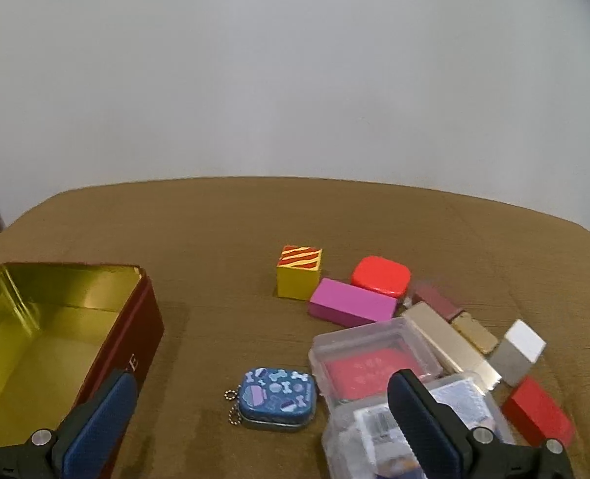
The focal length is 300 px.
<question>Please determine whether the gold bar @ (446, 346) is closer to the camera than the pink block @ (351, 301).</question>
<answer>Yes.</answer>
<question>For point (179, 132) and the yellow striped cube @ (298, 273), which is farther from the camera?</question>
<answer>Point (179, 132).</answer>
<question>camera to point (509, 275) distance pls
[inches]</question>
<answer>About 13.5 inches.</answer>
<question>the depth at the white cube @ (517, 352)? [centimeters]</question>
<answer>About 18.5 centimeters.</answer>
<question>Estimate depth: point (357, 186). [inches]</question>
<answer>About 19.8 inches.</answer>
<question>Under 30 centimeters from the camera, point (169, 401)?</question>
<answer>Yes.</answer>
